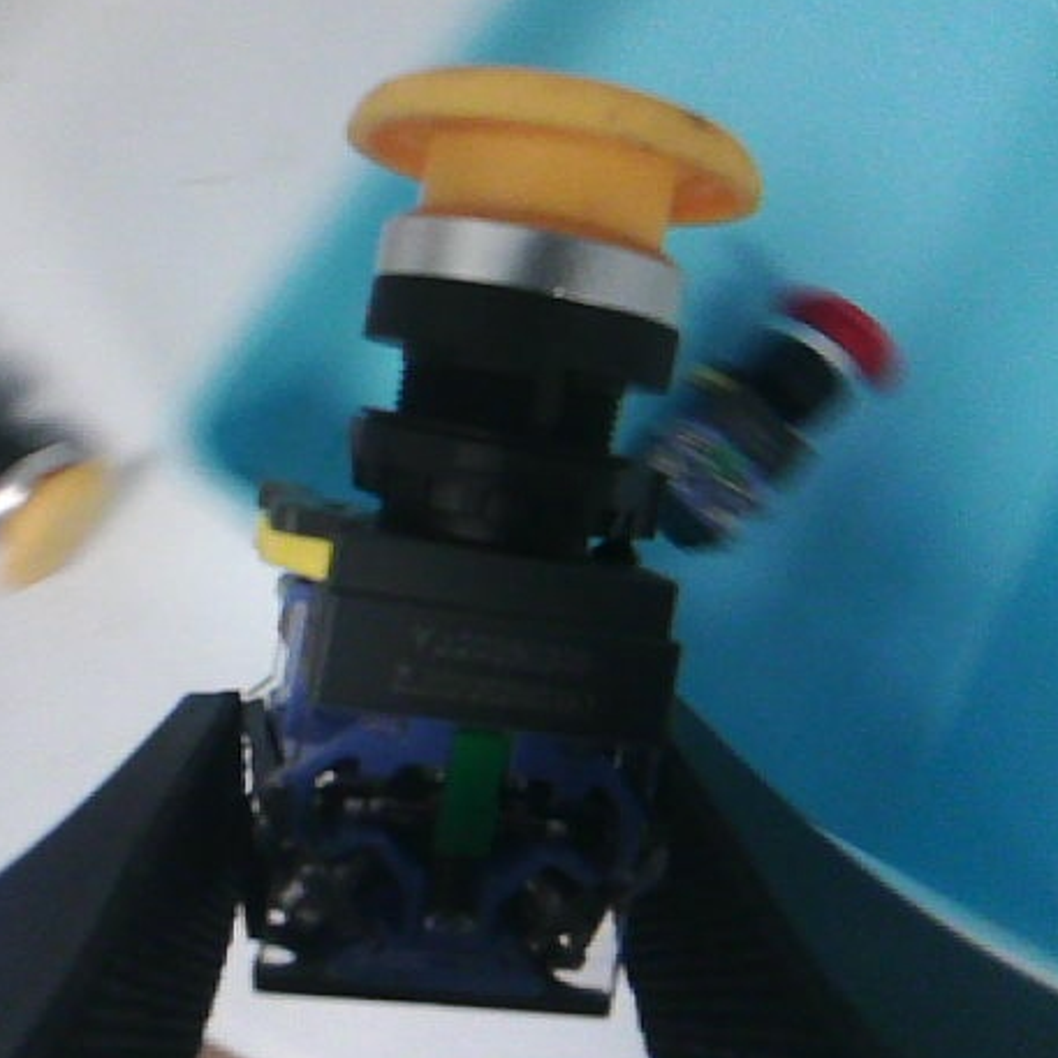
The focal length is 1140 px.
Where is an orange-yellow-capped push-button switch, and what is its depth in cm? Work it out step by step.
Position in the image: (535, 147)
Edges: (354, 118), (759, 191)
Apparent span = √((759 - 354)² + (191 - 118)²) = 412 px
Actual span ≈ 3.8 cm
Distance = focal length · actual span / apparent span = 1140 · 3.8 / 412 = 10.5 cm
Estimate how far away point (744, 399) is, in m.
0.315
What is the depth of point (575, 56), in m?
0.359
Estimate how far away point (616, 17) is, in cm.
36.3
